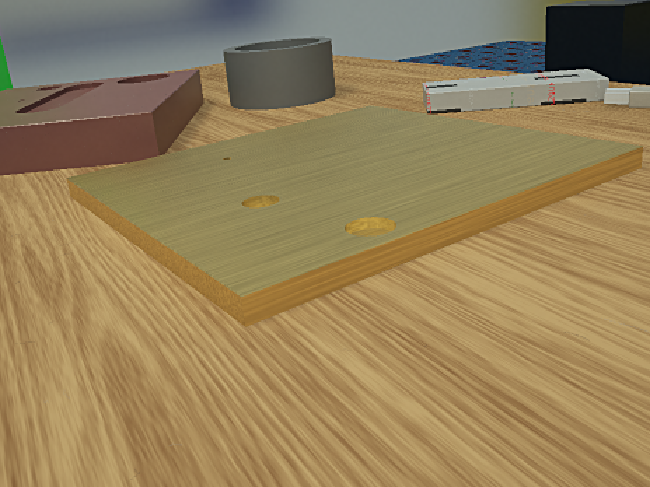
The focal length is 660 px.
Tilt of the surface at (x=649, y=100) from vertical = 1°
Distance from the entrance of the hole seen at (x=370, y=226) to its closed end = 0.5 cm
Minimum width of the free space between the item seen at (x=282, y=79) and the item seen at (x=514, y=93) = 9.2 cm
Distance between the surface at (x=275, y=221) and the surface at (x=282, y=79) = 30.6 cm
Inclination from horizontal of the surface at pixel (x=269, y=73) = 90°
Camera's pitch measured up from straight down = 68°
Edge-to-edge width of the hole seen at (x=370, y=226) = 2.0 cm
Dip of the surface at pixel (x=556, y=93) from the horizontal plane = 90°
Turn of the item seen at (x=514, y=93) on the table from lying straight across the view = 4°
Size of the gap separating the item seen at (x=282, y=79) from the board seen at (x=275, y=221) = 9.9 cm
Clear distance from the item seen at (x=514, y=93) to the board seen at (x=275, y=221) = 3.4 cm
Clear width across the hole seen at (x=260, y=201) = 1.7 cm
